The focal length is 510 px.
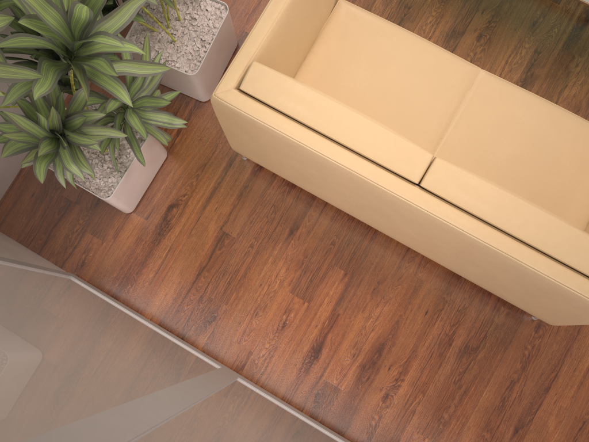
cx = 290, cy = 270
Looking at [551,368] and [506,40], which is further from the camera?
[506,40]

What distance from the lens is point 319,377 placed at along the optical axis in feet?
8.68

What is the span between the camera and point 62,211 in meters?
2.83

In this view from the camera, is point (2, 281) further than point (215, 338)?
No

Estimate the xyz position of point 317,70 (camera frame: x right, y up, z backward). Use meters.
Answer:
(0.13, 0.95, -2.41)

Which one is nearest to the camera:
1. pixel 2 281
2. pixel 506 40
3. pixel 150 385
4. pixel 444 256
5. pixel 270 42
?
pixel 150 385

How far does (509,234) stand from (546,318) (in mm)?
692

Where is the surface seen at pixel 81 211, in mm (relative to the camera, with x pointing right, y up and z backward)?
(-1163, 327, -2820)

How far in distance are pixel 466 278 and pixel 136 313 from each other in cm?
168

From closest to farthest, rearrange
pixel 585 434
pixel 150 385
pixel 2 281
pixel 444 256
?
pixel 150 385 → pixel 2 281 → pixel 444 256 → pixel 585 434

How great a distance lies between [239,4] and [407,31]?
1.07 m

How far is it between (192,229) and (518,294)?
1.67 m

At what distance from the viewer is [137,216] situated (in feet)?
9.19

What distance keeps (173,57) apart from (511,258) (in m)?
1.89

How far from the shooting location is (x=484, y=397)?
2.59 m

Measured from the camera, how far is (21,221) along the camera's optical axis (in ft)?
9.30

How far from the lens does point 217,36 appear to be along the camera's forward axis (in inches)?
102

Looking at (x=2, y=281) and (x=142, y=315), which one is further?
(x=142, y=315)

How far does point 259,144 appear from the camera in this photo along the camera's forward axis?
7.43 ft

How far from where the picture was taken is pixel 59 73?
1.55m

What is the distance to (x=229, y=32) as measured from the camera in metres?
2.71

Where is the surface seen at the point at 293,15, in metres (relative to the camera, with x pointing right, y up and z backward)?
(0.01, 1.07, -2.13)

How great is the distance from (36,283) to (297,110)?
1254 millimetres
